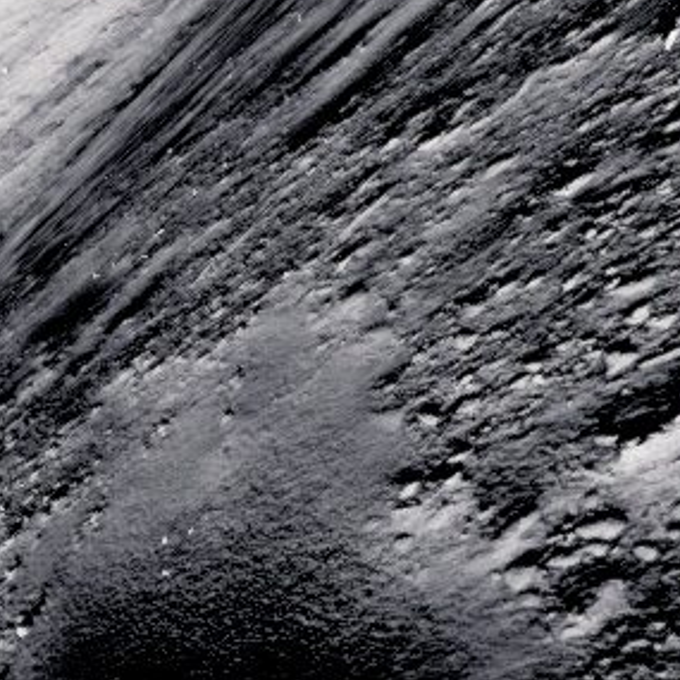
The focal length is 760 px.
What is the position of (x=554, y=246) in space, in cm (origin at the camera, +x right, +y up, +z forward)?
(43, 18, 175)

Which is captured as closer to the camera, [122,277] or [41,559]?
[41,559]

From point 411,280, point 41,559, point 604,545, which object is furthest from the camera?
point 41,559

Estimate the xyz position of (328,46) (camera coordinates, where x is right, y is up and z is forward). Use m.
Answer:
(-0.13, 1.81, 5.23)

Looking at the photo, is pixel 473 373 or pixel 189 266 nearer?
pixel 473 373

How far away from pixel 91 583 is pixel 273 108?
374cm

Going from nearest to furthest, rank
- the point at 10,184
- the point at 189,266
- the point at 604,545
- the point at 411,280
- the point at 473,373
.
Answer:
the point at 604,545 < the point at 473,373 < the point at 411,280 < the point at 189,266 < the point at 10,184

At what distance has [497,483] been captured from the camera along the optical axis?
4.32ft

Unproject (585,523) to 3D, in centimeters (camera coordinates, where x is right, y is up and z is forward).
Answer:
(35, -27, 114)

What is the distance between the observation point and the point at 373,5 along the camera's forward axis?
5101 millimetres

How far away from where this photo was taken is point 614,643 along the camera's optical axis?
0.97 m

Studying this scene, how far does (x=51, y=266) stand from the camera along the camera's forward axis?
7822 mm

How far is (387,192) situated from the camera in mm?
2653

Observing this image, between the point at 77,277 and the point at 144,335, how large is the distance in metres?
2.80

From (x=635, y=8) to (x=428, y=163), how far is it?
2.12ft

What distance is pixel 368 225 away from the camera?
255cm

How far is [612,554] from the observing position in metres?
1.08

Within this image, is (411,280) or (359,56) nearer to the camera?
(411,280)

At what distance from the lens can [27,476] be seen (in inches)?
123

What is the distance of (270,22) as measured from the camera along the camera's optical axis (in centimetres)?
868

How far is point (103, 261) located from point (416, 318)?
420 centimetres

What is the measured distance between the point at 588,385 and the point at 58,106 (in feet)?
160

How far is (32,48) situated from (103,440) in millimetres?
65792
